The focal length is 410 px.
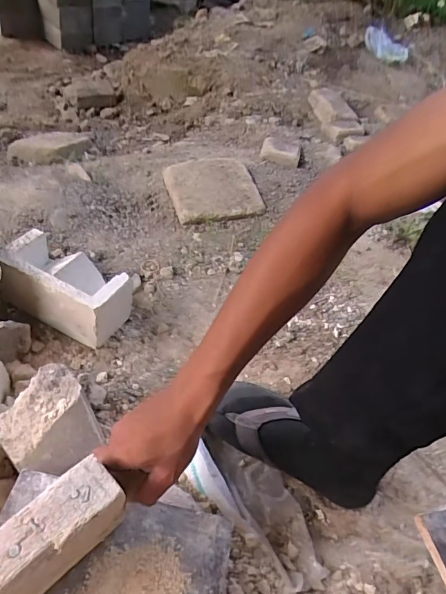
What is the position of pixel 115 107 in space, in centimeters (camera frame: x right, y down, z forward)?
(-44.5, -78.4, 169.4)

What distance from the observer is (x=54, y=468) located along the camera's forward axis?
491 mm

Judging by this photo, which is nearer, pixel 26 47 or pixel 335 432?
pixel 335 432

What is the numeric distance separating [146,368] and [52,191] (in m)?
0.504

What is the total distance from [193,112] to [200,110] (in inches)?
1.83

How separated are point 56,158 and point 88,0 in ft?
3.724

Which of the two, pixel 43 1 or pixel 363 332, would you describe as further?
pixel 43 1

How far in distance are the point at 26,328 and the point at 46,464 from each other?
21.5cm

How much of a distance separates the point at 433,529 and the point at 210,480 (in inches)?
10.11

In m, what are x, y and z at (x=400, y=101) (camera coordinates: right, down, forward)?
(0.730, -0.802, 1.719)

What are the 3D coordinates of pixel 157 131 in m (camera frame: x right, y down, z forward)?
(-0.252, -0.629, 1.560)

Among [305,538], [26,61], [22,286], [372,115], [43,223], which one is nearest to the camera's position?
[305,538]

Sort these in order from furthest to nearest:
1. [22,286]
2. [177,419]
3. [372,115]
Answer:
[372,115], [22,286], [177,419]

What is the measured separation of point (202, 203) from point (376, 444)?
2.114 ft

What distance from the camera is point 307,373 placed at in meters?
0.685

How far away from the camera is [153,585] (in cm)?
39.5

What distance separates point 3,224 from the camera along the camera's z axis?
798 mm

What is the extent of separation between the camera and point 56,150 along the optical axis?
3.983 ft

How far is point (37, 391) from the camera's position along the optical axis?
0.502 metres

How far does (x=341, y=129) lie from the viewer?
1.363 metres

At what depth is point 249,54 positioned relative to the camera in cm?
172.4

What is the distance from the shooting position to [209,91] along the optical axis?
159.2 cm

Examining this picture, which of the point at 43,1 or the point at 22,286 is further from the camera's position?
the point at 43,1
